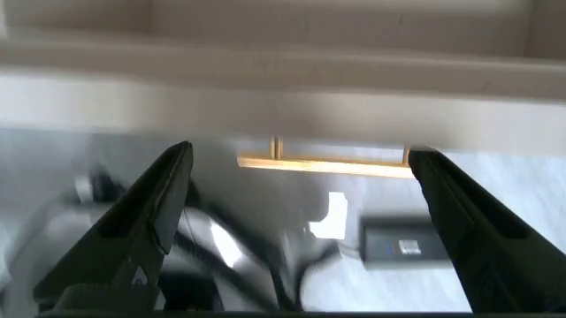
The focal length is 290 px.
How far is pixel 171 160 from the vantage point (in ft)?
0.352

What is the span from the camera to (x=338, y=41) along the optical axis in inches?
10.47
